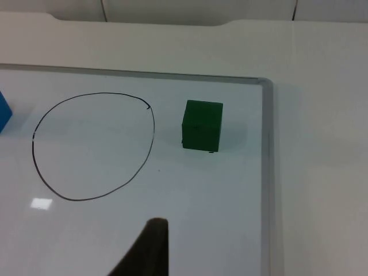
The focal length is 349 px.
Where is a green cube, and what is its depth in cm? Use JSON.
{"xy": [202, 125], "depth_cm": 44.5}
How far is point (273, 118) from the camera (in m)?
0.521
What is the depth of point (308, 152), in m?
0.476
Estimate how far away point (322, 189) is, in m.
0.437
